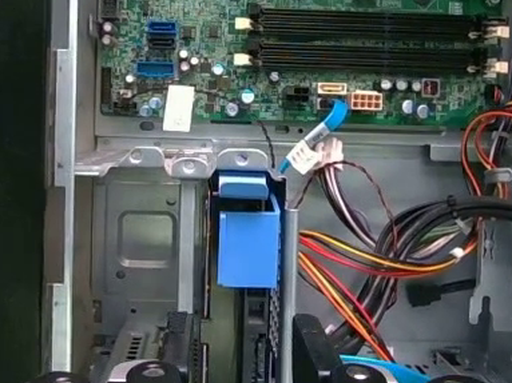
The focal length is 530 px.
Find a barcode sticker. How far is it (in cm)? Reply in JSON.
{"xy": [181, 95], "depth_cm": 26.3}
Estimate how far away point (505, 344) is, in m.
0.308
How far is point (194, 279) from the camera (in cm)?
18.6
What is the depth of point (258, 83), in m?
0.318
